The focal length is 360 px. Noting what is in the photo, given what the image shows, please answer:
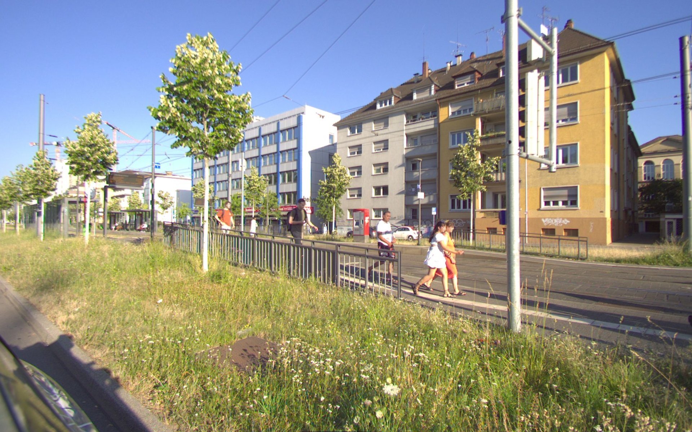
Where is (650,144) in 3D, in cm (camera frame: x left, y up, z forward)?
(-6734, 1479, 7816)

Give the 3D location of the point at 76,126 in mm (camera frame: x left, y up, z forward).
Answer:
(10861, 3551, 14800)

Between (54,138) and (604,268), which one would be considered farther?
(54,138)

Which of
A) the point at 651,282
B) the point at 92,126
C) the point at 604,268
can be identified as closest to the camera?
the point at 651,282

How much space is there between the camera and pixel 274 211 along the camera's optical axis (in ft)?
192

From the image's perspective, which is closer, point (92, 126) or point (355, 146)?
point (92, 126)

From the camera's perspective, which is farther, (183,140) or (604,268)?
(604,268)

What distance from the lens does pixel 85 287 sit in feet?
24.0

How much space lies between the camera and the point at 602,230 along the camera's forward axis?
27323 mm

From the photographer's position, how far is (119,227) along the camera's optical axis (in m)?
50.9

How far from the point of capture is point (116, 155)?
15224 mm

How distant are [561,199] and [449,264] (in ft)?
90.0

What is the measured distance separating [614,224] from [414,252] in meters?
24.3

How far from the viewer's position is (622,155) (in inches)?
1341

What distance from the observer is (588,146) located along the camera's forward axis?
28.1 meters

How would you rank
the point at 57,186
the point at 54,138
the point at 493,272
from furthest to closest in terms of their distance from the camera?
the point at 54,138, the point at 57,186, the point at 493,272

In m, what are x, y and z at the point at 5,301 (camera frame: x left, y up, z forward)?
(6.22, -1.56, 6.68)

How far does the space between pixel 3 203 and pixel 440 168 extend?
43.6 m

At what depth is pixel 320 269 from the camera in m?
7.31

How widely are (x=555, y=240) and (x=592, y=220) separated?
3.01m

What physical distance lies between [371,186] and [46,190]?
3234 cm

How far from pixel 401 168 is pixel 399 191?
8.64ft

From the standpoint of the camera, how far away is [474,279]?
923 centimetres
